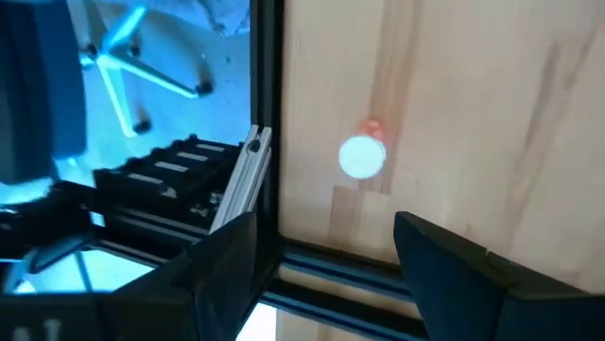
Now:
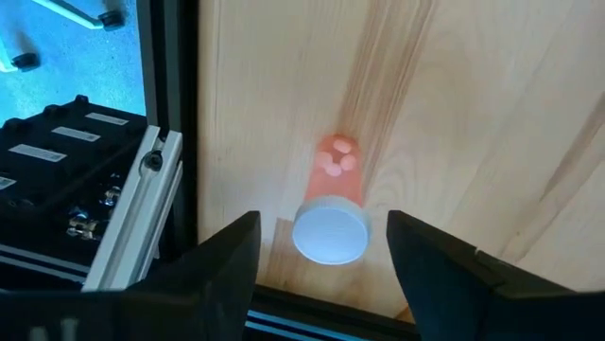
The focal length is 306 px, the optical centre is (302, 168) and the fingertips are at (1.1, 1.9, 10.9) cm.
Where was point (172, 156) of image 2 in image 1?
[265, 142]
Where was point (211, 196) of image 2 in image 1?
[288, 174]
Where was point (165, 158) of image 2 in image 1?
[262, 143]
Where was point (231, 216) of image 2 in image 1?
[301, 187]
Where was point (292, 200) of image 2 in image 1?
[343, 171]
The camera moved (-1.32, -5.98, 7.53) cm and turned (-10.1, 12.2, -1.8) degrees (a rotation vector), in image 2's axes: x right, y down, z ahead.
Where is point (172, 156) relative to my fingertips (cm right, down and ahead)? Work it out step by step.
Same point in image 1: (265, 142)
Lens distortion: small
Corrected for the turn = (265, 142) rotated by (10.1, -12.2, 1.8) degrees = (195, 81)
Disparity in y = 81 − 156 = -75 px
Pixels from centre = 81 − 168 = -87 px
Depth = (focal length × move down − pixels from centre × move ahead) ÷ disparity = (306 × (-5.98) − (-87) × 7.53) ÷ (-75) = (-1829.88 − (-655.11)) ÷ (-75) = -1174.77 ÷ (-75) = 15.7 cm
Right of the camera = (x − centre x) × depth ÷ focal length = (172 − 302) × 15.7 ÷ 306 = -6.7 cm
Down from the camera = (y − centre y) × depth ÷ focal length = (156 − 168) × 15.7 ÷ 306 = -0.6 cm
From the fingertips = (right, down, depth) − fingertips = (-6.7, -0.6, 15.7) − (1.1, 1.9, 10.9) = (-7.8, -2.5, 4.8) cm
Is that point where the fingertips would close? no
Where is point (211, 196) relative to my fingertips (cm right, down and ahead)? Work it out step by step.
Same point in image 1: (288, 174)
Lens distortion: small
Corrected for the turn = (288, 174) rotated by (10.1, -12.2, 1.8) degrees = (221, 117)
Disparity in y = 117 − 196 = -79 px
Pixels from centre = 117 − 168 = -51 px
Depth = (focal length × move down − pixels from centre × move ahead) ÷ disparity = (306 × (-5.98) − (-51) × 7.53) ÷ (-79) = (-1829.88 − (-384.03)) ÷ (-79) = -1445.85 ÷ (-79) = 18.3 cm
Right of the camera = (x − centre x) × depth ÷ focal length = (211 − 302) × 18.3 ÷ 306 = -5.4 cm
Down from the camera = (y − centre y) × depth ÷ focal length = (196 − 168) × 18.3 ÷ 306 = 1.7 cm
From the fingertips = (right, down, depth) − fingertips = (-5.4, 1.7, 18.3) − (1.1, 1.9, 10.9) = (-6.5, -0.2, 7.4) cm
Is that point where the fingertips would close? no
